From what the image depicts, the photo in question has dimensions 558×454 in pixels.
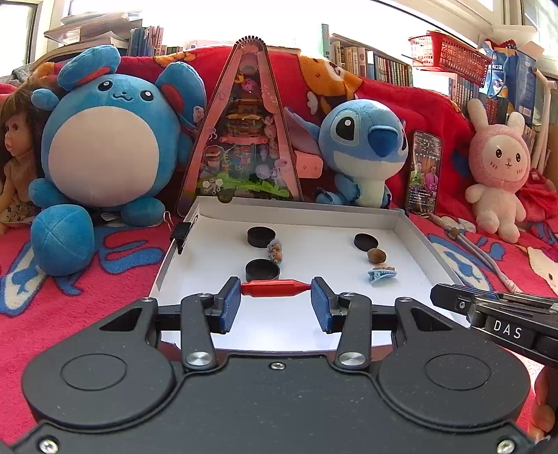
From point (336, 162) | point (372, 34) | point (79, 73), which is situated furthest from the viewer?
point (372, 34)

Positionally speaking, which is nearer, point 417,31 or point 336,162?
point 336,162

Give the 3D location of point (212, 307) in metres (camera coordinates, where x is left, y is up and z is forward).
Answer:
(0.028, -0.037, 0.105)

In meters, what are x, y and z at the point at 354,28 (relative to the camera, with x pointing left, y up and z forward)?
(-0.191, 0.469, 0.493)

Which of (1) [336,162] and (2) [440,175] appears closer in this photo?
(1) [336,162]

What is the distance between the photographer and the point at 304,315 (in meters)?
0.221

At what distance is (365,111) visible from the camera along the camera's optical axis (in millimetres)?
323

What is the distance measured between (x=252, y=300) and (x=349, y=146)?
23.5cm

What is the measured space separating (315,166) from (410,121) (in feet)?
0.798

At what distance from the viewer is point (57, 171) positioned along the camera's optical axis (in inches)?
8.78

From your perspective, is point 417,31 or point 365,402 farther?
point 417,31

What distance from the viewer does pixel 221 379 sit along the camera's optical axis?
5.2 centimetres

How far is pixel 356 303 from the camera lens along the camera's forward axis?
0.313 ft

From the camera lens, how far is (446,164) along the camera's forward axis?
18.85 inches

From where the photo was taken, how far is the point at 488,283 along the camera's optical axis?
0.911 ft

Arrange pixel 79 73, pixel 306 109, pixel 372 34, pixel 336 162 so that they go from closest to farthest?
pixel 79 73
pixel 336 162
pixel 306 109
pixel 372 34

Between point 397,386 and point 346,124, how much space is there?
337 mm

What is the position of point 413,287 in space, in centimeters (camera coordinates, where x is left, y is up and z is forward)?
(-15.8, -7.8, 26.6)

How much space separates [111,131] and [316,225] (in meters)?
0.291

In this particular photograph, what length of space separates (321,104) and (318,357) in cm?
41.7

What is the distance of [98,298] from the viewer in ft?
0.635

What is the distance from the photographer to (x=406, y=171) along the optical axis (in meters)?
0.461

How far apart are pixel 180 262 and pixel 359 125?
278 millimetres
